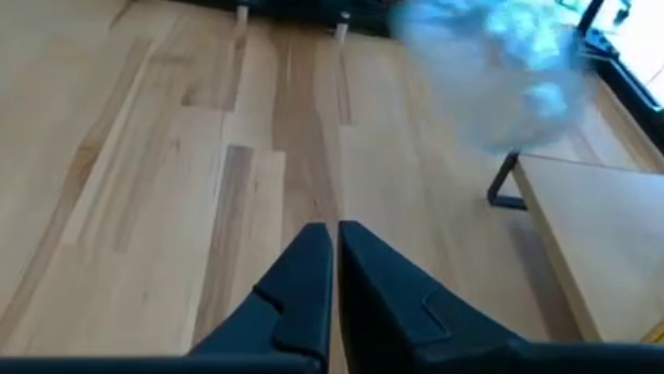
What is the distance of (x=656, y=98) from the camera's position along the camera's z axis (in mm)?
579

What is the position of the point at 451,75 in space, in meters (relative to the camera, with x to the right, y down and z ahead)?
(0.053, -0.051, 0.244)

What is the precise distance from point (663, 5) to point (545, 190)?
3798mm

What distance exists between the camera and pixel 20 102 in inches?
14.84

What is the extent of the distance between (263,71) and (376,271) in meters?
0.426

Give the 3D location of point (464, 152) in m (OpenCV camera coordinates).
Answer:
(0.111, -0.030, 0.463)

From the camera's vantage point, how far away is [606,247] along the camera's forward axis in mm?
344

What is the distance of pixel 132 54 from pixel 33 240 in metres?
0.220

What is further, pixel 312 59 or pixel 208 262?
pixel 312 59

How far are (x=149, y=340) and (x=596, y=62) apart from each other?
0.580 m

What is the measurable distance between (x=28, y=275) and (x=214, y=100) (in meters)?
0.208

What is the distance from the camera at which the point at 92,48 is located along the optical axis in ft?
1.468

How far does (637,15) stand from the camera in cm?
339.1

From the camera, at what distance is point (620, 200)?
38.2 centimetres

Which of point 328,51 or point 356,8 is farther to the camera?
point 356,8

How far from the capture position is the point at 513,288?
1.192 feet

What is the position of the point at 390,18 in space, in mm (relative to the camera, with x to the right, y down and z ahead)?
(64, -189, 592)

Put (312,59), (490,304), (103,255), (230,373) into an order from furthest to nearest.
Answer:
1. (312,59)
2. (490,304)
3. (103,255)
4. (230,373)

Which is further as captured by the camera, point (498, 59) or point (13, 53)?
point (13, 53)

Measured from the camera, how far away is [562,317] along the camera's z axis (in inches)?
13.98

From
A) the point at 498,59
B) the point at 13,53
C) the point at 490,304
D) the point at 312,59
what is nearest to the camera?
the point at 498,59

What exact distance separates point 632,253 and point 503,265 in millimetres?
76

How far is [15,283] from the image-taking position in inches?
10.82
